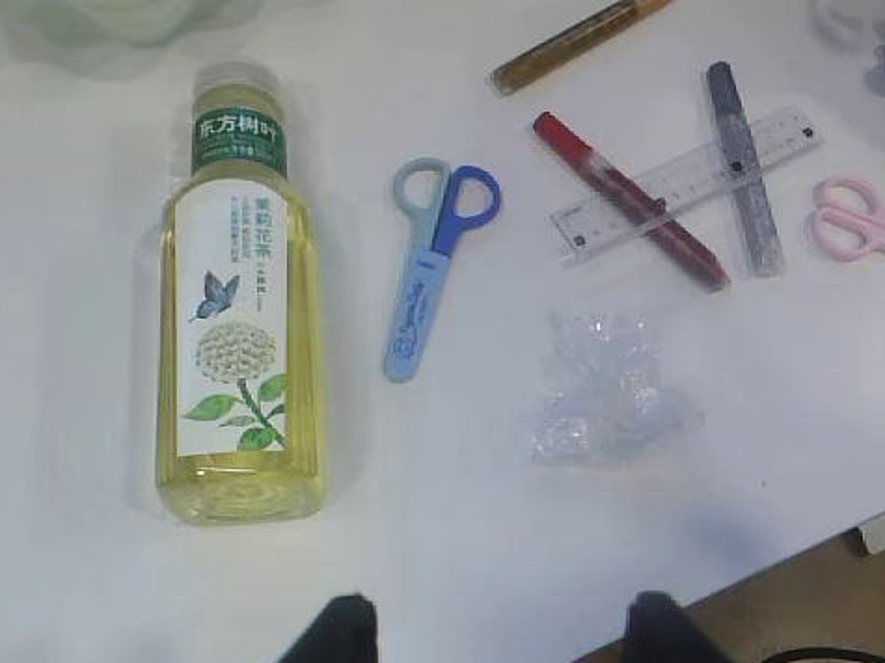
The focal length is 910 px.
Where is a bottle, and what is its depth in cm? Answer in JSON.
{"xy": [243, 317], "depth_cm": 34.8}
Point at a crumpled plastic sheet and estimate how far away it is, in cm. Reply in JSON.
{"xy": [606, 392], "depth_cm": 42.7}
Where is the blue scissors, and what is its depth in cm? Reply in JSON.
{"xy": [429, 261], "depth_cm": 43.5}
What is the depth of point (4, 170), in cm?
42.8
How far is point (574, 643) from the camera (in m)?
0.384
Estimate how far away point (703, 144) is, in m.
0.497
